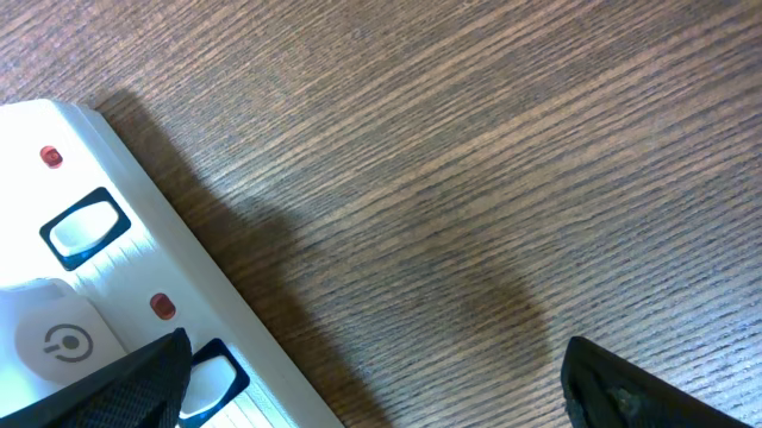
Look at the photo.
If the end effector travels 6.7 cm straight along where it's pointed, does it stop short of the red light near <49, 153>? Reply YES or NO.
NO
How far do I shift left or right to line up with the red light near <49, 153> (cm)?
9.0 to the left
